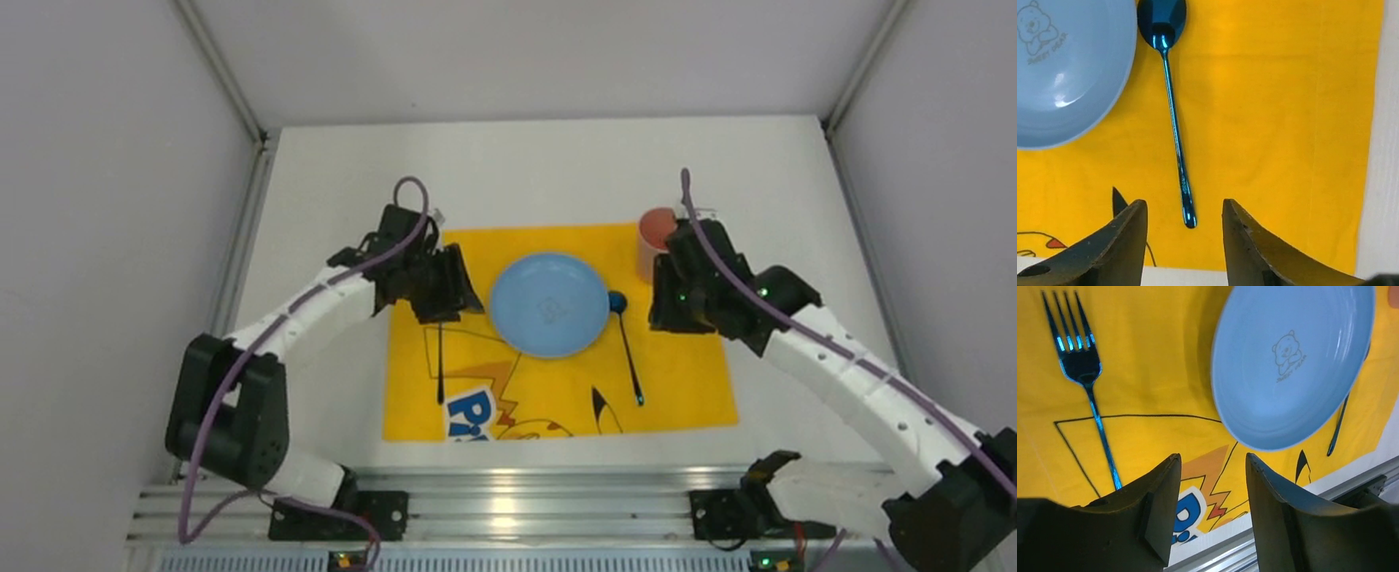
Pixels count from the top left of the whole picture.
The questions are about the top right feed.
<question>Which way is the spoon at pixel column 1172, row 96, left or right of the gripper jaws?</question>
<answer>Left</answer>
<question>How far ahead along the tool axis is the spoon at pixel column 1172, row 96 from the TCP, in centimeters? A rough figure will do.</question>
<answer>14 cm</answer>
